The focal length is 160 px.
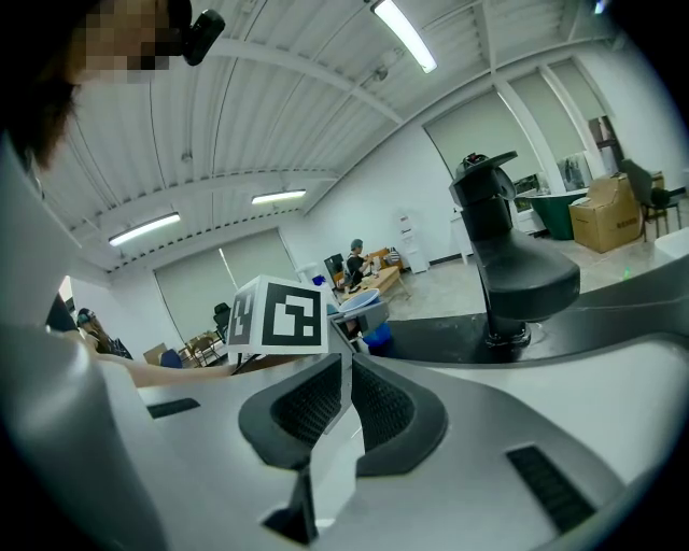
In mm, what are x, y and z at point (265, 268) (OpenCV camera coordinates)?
(-2182, -192, 4155)

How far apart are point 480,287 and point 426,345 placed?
6.113ft

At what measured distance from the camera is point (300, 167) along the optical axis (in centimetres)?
282.2

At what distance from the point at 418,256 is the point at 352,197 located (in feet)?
7.01

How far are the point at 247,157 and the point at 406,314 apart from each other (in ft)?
10.22

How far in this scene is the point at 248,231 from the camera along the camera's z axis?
3865 millimetres

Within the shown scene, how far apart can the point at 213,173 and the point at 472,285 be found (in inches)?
149.79

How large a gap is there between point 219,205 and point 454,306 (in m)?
4.14

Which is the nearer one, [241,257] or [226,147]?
[226,147]

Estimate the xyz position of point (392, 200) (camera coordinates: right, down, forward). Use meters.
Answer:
(0.985, -1.584, 3.192)

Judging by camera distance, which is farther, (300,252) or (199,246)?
(300,252)

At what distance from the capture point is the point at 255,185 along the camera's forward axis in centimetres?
241.3

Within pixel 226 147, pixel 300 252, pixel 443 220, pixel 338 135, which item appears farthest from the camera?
pixel 300 252

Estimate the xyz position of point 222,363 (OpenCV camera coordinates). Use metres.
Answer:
(-2.614, 1.860, 2.712)

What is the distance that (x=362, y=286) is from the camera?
2003 mm

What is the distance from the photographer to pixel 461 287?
5.653 feet

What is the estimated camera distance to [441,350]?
0.635ft

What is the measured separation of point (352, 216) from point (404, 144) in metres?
2.01

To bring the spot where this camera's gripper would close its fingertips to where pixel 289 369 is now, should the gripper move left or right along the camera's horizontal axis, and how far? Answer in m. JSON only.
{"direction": "left", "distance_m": 0.031}

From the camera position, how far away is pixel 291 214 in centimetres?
474.2

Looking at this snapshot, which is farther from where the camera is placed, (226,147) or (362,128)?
(362,128)

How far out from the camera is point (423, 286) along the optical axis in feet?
7.65

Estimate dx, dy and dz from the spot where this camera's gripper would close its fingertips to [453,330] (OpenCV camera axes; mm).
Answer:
(170, 31, 106)

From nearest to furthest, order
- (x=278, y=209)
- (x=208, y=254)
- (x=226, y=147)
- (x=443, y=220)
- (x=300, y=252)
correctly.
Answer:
1. (x=226, y=147)
2. (x=443, y=220)
3. (x=208, y=254)
4. (x=278, y=209)
5. (x=300, y=252)

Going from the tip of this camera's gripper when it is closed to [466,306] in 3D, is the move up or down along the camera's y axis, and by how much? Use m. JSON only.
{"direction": "down", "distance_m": 0.246}

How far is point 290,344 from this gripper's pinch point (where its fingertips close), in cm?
4.7

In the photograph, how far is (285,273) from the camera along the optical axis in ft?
14.77
